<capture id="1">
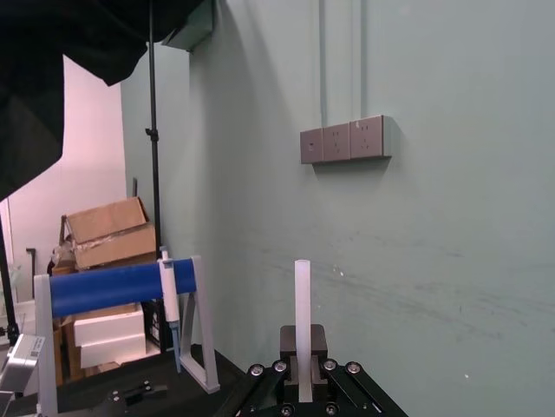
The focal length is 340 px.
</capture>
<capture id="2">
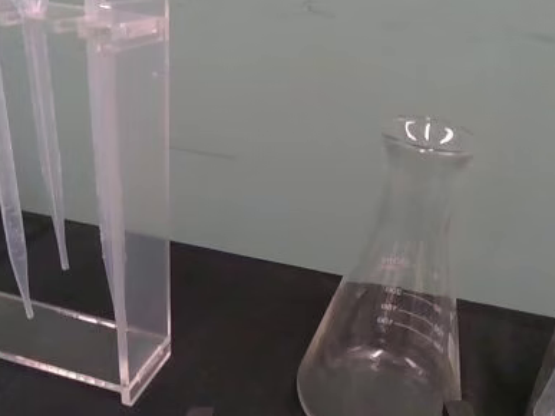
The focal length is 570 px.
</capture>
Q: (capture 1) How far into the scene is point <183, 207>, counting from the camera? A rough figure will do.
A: 1.7 metres from the camera.
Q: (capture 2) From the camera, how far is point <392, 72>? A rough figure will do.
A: About 0.6 metres.
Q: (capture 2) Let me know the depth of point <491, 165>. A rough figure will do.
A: The depth is 0.6 metres.
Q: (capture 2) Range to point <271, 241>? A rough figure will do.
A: The camera is 0.7 metres from point <271, 241>.
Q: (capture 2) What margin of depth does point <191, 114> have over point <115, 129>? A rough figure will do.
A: Close to 0.5 metres.
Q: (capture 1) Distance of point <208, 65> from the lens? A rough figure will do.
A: It's roughly 1.4 metres from the lens.
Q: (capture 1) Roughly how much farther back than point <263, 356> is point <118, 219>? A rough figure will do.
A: About 0.5 metres further away.
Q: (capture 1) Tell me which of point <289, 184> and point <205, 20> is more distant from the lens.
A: Point <205, 20> is further away.
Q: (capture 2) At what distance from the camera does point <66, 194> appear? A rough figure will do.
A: Maybe 0.8 metres.
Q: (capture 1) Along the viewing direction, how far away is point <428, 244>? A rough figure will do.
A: Its depth is about 0.7 metres.
